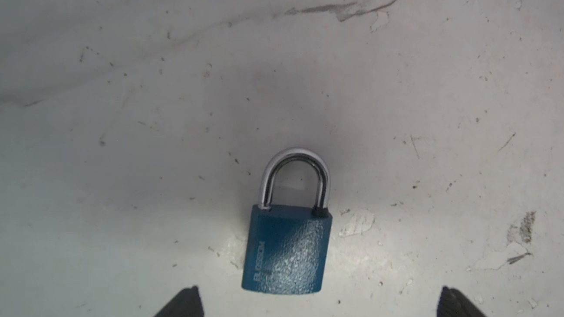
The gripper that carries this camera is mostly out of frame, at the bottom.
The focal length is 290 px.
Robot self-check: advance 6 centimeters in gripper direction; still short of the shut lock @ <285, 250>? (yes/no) No.
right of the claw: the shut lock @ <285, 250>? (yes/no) No.
